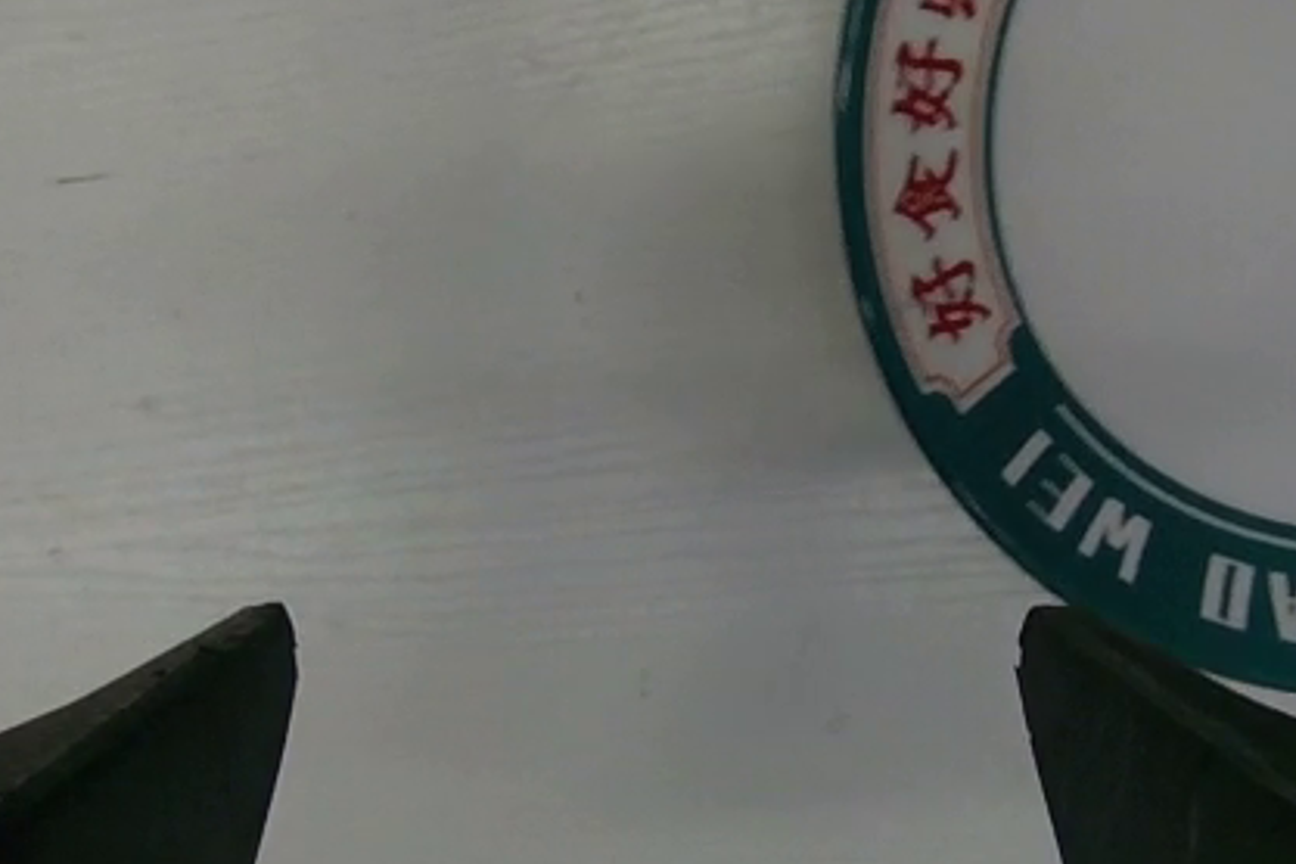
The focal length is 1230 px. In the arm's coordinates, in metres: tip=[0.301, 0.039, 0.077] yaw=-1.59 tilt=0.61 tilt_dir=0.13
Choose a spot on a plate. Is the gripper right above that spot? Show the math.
Plate: at (1275, 166)
Going straight down, the gripper lands at: (701, 465)
Offset right in the image ≈ 0.099 m
Offset up in the image ≈ 0.055 m
Image right, in the arm's axes = (cos(yaw), sin(yaw)) = (cos(-1.59), sin(-1.59)) = (-0.019, -1.000)
Image up, in the arm's axes = (-sin(yaw), cos(yaw)) = (1.000, -0.019)
Move = offset right × image right + offset up × image up = 0.099 × (-0.019, -1.000) + 0.055 × (1.000, -0.019) = (0.053, -0.100) m
New position = tip + move = (0.301, 0.039) + (0.053, -0.100) = (0.354, -0.061) m
Distance to move = √(0.053² + (-0.100)²) = 0.113 m
Lined up (within 0.02 m)? 0.113 ≥ 0.02, so no
